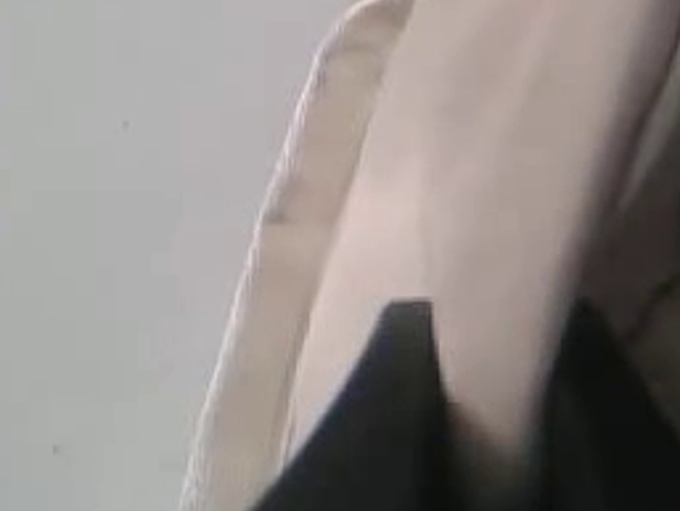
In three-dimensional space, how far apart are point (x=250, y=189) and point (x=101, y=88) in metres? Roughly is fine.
0.05

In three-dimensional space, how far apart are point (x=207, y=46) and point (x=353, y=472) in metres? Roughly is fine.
0.30

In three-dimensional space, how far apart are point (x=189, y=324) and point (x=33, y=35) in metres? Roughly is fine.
0.10

